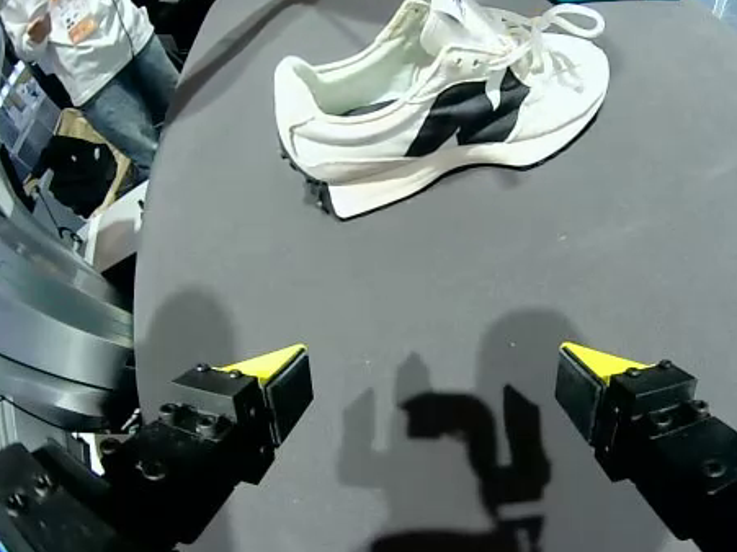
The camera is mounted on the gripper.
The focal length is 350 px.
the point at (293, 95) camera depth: 20 cm
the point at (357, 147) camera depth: 22 cm
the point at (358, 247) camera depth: 27 cm
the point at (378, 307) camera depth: 25 cm
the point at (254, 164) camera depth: 34 cm
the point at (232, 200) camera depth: 33 cm
